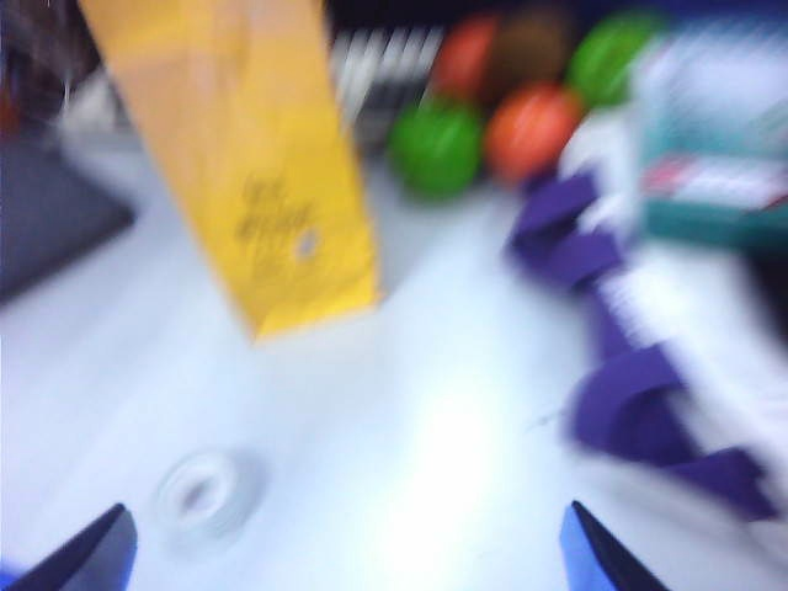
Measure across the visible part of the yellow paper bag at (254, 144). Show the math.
Physical size ≈ 9.3 cm
Endpoints: (161, 170), (338, 121)
Size in the image = √((338 − 161)² + (170 − 121)²) = 184 px
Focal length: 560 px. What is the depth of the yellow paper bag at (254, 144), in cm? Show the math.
Distance from the camera = focal length × physical size / size in the image = 560 × 9.3 / 184 = 28.3 cm
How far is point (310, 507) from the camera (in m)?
0.300
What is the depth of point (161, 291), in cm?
44.7
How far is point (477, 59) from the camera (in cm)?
46.4
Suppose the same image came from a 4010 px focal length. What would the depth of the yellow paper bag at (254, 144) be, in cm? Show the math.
Distance from the camera = focal length × physical size / size in the image = 4010 × 9.3 / 184 = 202.7 cm
